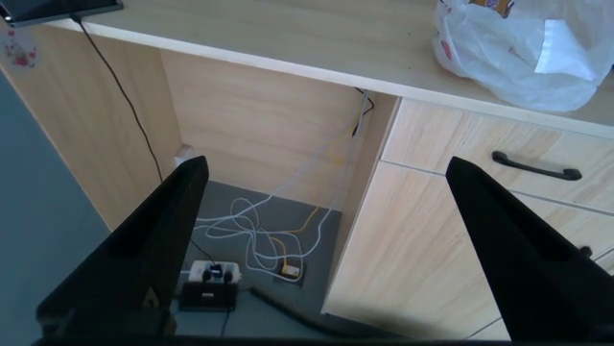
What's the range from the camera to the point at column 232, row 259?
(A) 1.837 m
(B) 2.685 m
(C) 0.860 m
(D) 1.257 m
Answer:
(D) 1.257 m
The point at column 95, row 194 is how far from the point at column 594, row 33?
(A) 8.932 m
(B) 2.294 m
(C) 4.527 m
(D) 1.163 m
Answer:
(D) 1.163 m
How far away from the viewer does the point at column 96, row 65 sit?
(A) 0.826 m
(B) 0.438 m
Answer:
(A) 0.826 m
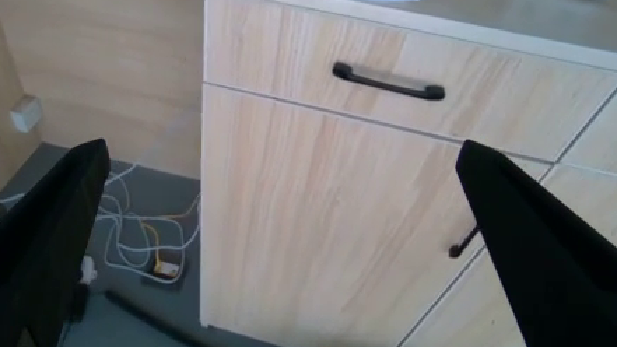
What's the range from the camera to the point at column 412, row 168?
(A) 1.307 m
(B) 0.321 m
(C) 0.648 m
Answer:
(C) 0.648 m
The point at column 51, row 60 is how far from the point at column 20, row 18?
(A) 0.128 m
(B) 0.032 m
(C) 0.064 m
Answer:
(A) 0.128 m
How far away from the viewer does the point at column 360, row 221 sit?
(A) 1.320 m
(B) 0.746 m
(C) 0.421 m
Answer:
(B) 0.746 m
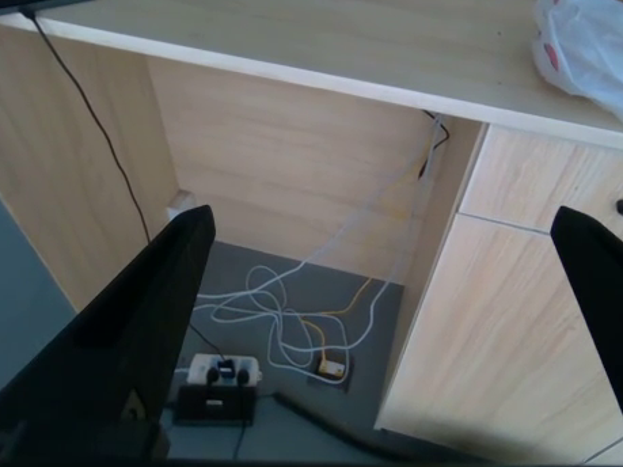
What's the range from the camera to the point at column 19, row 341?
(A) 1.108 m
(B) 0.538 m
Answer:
(A) 1.108 m
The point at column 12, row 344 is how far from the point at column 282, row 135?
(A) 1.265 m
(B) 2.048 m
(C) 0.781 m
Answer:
(C) 0.781 m
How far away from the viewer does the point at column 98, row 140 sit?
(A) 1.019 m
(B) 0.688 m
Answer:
(A) 1.019 m
